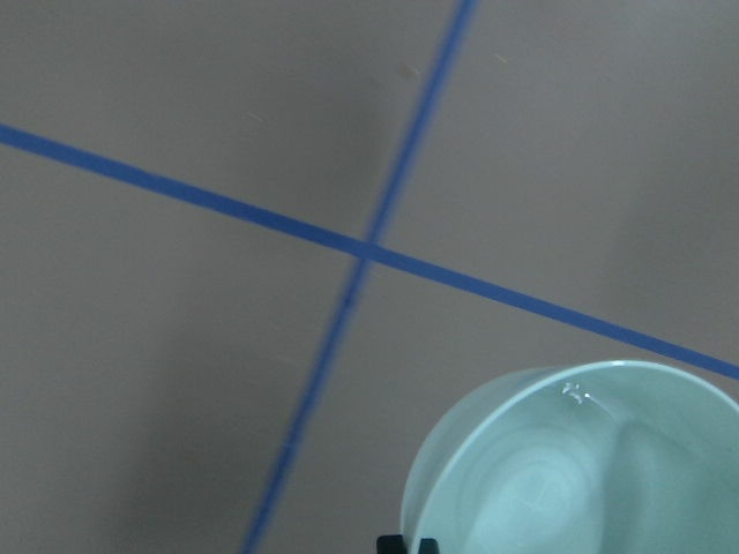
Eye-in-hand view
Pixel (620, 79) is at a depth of 0.339m.
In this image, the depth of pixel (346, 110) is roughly 0.314m.
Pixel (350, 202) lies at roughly 0.325m from the camera.
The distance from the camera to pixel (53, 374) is 0.316m.
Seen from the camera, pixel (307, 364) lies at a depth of 0.343m.
